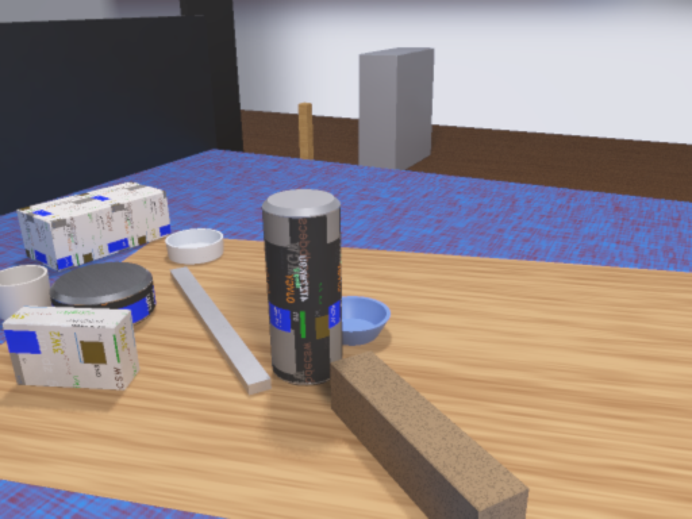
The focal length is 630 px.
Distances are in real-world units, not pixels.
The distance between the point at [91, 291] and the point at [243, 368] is 16.1 cm.
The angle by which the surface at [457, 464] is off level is 0 deg.
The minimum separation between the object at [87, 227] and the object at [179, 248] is 4.2 cm.
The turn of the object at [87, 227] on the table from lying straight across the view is 51 deg.
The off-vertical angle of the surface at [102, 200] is 89 deg.
